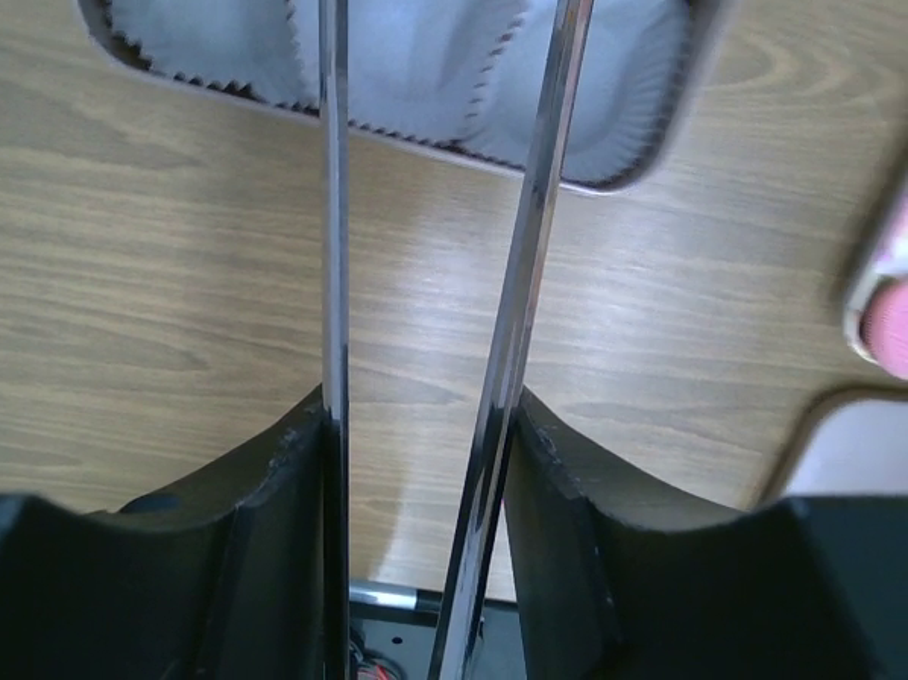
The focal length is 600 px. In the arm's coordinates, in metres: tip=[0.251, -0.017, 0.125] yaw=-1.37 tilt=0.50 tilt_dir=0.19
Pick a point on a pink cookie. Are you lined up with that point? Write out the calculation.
Pink cookie: at (885, 316)
Where the gripper would land: (421, 259)
Offset right in the picture ≈ 0.200 m
Offset up in the picture ≈ -0.023 m
Picture right, in the arm's axes = (cos(yaw), sin(yaw)) = (cos(-1.37), sin(-1.37)) = (0.199, -0.980)
Picture up, in the arm's axes = (-sin(yaw), cos(yaw)) = (0.980, 0.199)
Move = offset right × picture right + offset up × picture up = 0.200 × (0.199, -0.980) + (-0.023) × (0.980, 0.199) = (0.017, -0.201) m
Goal = tip + move = (0.251, -0.017) + (0.017, -0.201) = (0.268, -0.218) m
Length of the move = √(0.017² + (-0.201)²) = 0.202 m
Lined up (within 0.02 m)? 0.202 ≥ 0.02, so no
